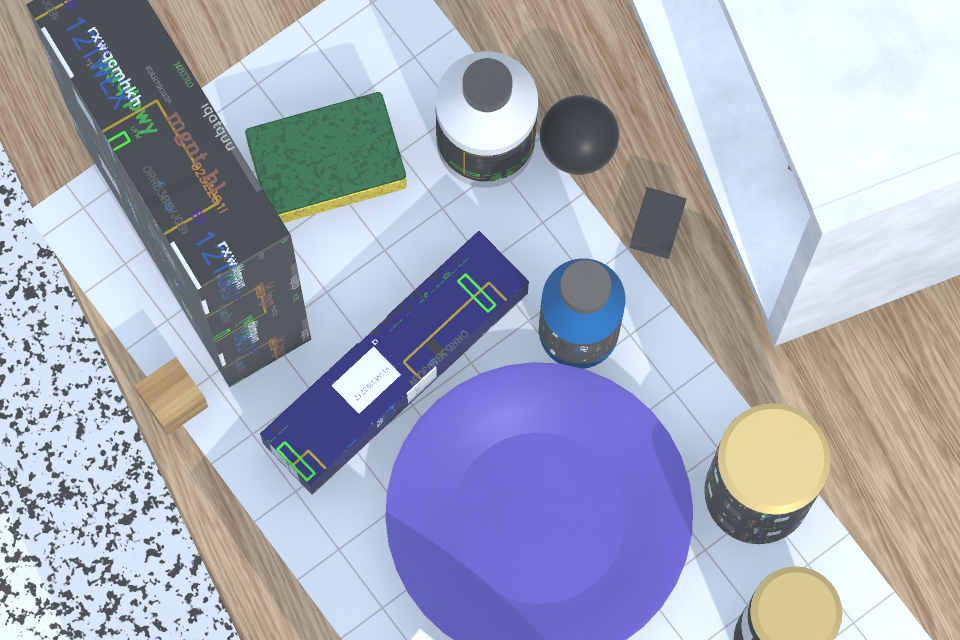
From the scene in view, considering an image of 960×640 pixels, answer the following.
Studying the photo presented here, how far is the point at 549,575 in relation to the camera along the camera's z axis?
213.2 centimetres

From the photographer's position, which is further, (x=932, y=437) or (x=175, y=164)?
(x=932, y=437)

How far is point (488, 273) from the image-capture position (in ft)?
7.02

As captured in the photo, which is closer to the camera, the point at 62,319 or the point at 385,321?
the point at 385,321

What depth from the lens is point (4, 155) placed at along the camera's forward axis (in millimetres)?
2854

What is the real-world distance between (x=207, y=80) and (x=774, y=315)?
391 mm

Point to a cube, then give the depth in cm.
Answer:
(171, 396), 212.7 cm

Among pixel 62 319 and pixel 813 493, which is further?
pixel 62 319

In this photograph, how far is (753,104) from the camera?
2.19 meters

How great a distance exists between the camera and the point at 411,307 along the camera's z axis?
2135 millimetres

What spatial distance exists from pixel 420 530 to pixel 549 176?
242mm

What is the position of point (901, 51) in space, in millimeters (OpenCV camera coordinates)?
(231, -147, 1905)

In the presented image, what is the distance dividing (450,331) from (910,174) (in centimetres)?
36.0

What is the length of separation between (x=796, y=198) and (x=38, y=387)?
0.86 metres

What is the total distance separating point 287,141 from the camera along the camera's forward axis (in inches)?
85.14

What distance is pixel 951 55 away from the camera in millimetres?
1905

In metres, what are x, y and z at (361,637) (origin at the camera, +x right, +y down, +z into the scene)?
(-0.073, 0.195, 2.127)

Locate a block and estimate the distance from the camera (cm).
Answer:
(657, 223), 216.3 cm

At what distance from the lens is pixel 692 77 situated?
2.19m
